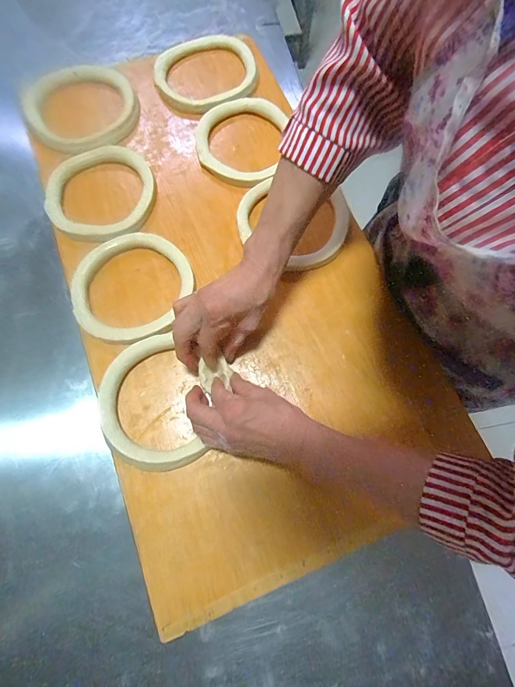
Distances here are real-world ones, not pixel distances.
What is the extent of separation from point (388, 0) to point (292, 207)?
0.516ft

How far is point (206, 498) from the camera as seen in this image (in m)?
0.391

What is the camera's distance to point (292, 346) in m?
0.437

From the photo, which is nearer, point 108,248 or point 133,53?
point 108,248

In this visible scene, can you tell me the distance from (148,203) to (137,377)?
0.809ft

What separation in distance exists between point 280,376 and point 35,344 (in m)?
0.316

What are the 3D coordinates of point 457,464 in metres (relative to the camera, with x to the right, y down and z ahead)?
(0.156, 0.094, 0.268)

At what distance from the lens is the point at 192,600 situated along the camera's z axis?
0.351 m

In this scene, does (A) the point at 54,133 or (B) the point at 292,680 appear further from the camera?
(A) the point at 54,133

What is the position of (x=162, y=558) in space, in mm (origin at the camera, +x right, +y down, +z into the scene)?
(-101, 229, 367)

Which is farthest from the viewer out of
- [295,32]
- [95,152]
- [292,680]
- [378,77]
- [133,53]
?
[295,32]

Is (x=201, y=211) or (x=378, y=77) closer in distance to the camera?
(x=378, y=77)

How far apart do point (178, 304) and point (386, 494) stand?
31.1 centimetres

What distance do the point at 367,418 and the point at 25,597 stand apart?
0.413m

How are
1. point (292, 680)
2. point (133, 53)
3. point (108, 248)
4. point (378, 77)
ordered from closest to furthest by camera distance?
point (378, 77) → point (292, 680) → point (108, 248) → point (133, 53)

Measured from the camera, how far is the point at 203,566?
0.364m

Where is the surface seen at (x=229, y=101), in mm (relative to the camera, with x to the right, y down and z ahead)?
(-43, -380, 540)

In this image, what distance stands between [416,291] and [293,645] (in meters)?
0.390

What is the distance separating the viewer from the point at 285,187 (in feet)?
1.131

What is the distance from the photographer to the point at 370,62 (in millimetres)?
275

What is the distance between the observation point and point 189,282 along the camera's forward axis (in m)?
0.458

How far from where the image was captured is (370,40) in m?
0.266

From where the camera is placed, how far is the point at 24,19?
22.87 inches
